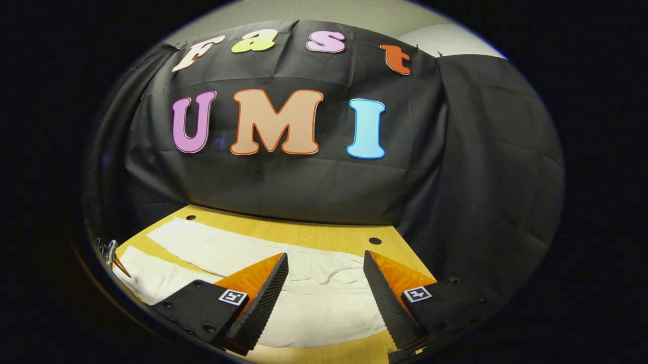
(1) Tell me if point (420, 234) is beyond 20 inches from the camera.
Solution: Yes.
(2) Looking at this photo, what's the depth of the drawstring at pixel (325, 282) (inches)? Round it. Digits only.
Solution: 14
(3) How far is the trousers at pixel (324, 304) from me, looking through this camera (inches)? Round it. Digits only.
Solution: 11
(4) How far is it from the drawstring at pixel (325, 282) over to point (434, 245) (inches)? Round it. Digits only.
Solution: 27
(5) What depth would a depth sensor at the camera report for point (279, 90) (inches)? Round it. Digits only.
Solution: 21
